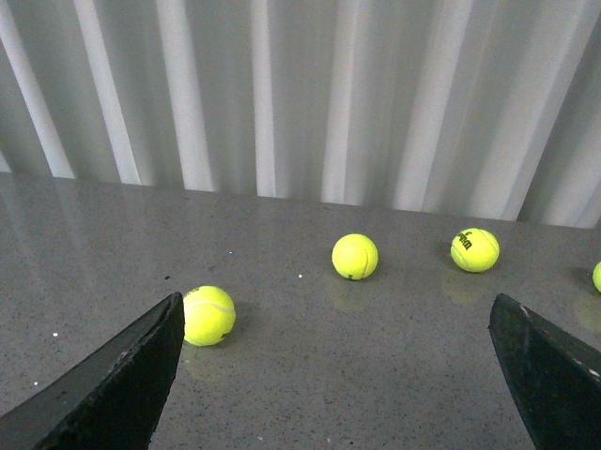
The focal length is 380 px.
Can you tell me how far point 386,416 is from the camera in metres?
0.366

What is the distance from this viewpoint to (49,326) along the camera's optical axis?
1.449 feet

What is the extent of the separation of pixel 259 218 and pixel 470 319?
388 millimetres

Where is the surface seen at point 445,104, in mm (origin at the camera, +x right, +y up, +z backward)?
(248, 215, -635)

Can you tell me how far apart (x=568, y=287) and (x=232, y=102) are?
2.087 ft

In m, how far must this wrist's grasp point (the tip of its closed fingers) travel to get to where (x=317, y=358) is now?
0.345

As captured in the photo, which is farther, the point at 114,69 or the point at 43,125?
the point at 43,125

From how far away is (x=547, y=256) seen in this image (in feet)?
2.107

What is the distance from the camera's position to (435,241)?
2.182ft

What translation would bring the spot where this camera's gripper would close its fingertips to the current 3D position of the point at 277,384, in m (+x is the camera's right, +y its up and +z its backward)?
(-0.033, -0.141, -0.290)

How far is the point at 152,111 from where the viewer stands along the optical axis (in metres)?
0.724

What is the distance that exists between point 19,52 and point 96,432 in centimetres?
83.6

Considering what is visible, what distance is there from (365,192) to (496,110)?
0.269 meters

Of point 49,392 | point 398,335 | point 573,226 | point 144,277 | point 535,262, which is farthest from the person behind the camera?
point 573,226

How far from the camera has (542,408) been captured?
8.1 cm

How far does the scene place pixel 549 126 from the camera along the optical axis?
63.4 cm

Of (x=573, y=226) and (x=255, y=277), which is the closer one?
(x=255, y=277)

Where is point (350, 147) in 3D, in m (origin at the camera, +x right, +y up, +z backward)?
(0.094, 0.155, -0.697)

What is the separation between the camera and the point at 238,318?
471mm

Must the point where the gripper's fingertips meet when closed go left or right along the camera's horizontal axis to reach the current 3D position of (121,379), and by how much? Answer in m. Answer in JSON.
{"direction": "left", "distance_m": 0.043}

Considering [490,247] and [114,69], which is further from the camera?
[114,69]

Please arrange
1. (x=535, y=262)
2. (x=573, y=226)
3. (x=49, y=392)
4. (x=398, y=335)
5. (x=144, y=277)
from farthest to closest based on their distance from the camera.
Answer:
1. (x=573, y=226)
2. (x=535, y=262)
3. (x=144, y=277)
4. (x=398, y=335)
5. (x=49, y=392)

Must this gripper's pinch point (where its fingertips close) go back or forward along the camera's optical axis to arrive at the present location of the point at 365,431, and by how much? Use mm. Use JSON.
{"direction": "forward", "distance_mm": 250}

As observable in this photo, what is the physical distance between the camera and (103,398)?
6.6 cm

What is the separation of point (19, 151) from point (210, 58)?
0.491 m

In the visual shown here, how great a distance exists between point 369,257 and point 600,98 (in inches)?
19.10

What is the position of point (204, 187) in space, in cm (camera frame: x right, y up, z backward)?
(-20.0, 9.1, -78.1)
